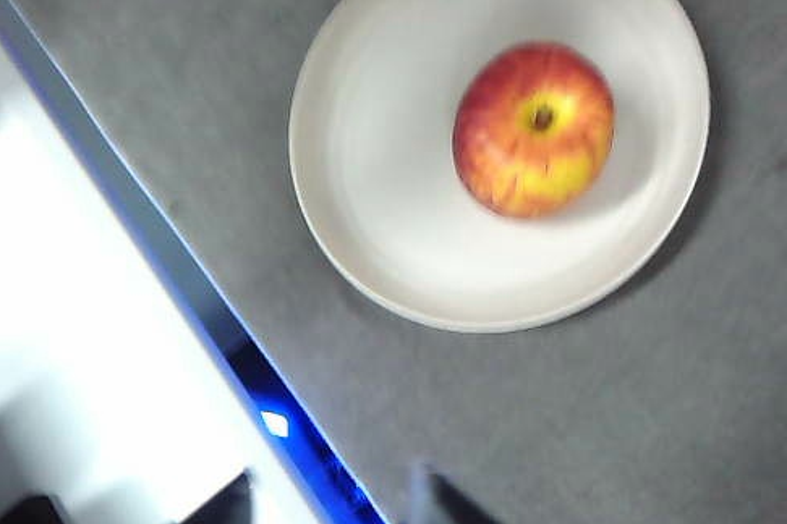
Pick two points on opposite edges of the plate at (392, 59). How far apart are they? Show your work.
Actual size ~ 20.1 cm
Edge pixels: (289, 144), (705, 144)
Size in the image = 705 - 289 = 416 px
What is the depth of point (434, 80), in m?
0.391
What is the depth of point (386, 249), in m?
0.382
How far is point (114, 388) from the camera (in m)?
0.418
